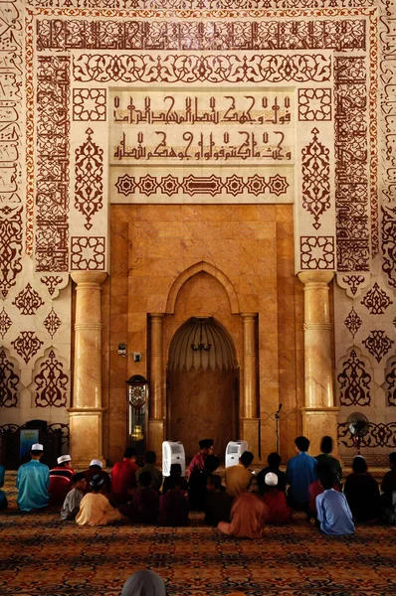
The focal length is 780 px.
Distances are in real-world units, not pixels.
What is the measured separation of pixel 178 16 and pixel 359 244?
4.49 m

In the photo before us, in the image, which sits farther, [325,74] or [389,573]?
[325,74]

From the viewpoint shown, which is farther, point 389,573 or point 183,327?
point 183,327

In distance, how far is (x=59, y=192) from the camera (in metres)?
11.8

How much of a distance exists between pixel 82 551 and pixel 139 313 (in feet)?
21.2

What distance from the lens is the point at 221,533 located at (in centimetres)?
632

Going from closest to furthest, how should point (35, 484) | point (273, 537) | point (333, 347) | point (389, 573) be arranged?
point (389, 573) → point (273, 537) → point (35, 484) → point (333, 347)

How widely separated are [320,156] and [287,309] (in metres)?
2.39

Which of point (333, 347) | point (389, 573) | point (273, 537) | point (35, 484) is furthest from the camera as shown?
point (333, 347)

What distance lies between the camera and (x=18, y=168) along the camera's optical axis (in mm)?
11898

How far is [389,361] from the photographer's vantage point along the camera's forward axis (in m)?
11.7

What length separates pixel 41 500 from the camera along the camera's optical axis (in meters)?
7.56

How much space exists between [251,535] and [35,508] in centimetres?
244

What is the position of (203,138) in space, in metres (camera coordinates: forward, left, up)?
(12.04, -0.08, 2.45)

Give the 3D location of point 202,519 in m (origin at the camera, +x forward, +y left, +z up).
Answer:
(7.11, -0.04, -2.01)

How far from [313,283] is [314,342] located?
886mm

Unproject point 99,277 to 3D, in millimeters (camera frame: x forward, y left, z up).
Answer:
(11664, 1459, 304)

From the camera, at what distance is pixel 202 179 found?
39.5 feet

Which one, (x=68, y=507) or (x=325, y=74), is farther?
(x=325, y=74)

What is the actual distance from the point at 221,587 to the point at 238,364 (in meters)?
7.50

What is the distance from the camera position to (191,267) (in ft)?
39.3

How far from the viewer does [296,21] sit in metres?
12.1

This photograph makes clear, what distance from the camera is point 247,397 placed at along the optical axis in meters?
11.8
